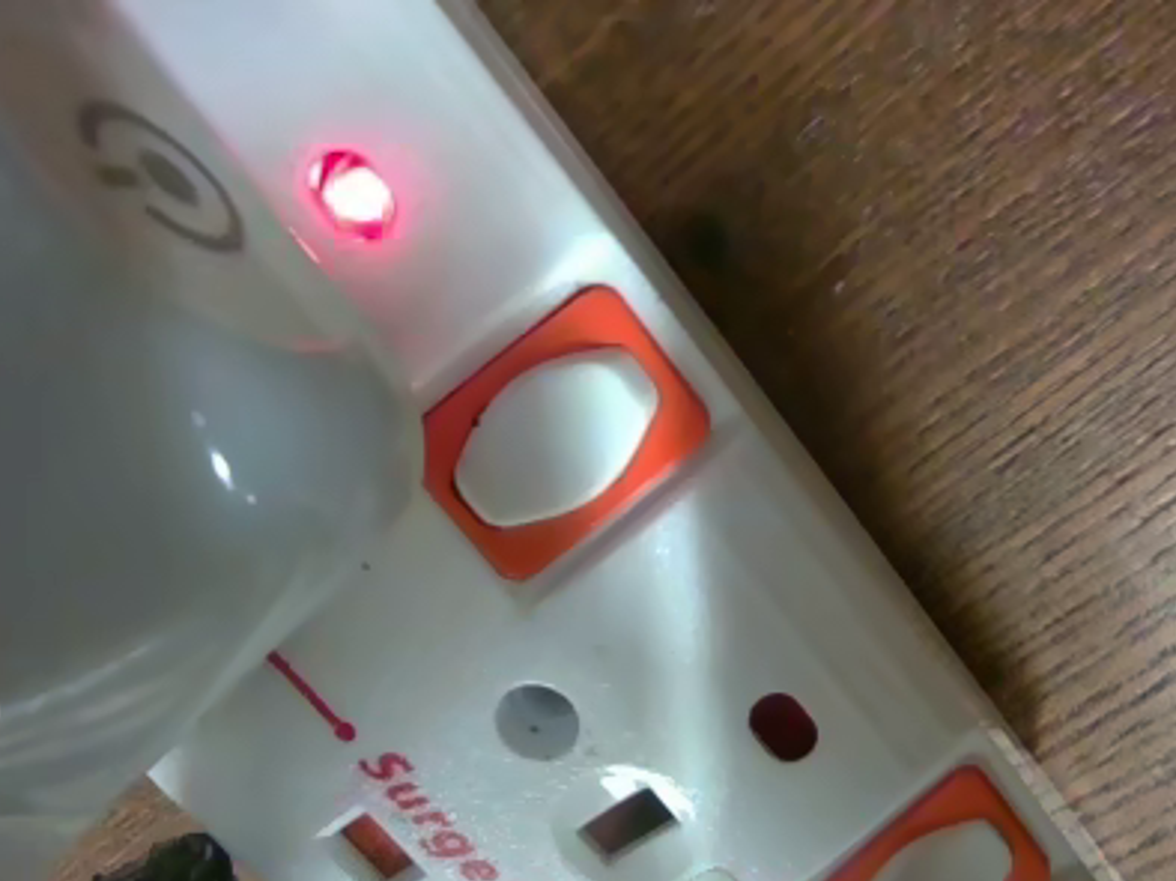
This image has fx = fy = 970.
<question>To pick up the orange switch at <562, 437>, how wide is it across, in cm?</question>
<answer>Maybe 2.1 cm.</answer>
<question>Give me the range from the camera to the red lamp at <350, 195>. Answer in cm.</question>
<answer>7.1 cm.</answer>
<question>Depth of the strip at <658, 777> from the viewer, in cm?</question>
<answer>8.6 cm.</answer>
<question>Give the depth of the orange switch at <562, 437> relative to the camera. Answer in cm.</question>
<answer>The orange switch at <562, 437> sits about 7.7 cm away.</answer>
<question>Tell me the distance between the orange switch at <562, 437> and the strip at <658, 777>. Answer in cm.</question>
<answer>It's about 3.1 cm.</answer>
